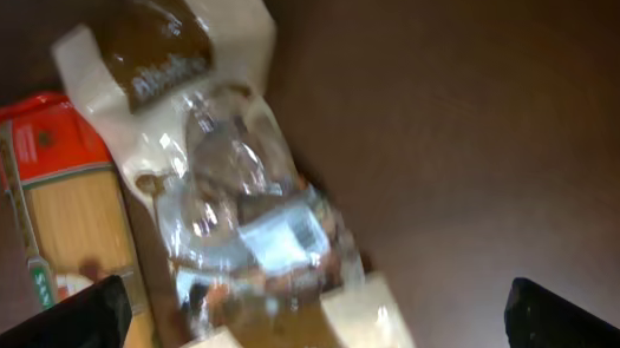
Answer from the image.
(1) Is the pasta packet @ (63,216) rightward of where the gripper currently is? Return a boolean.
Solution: false
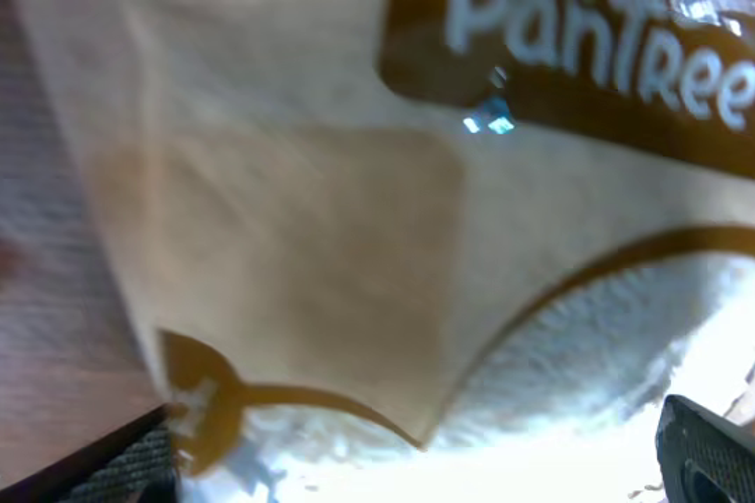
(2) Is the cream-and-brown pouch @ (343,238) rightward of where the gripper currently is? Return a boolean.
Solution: false
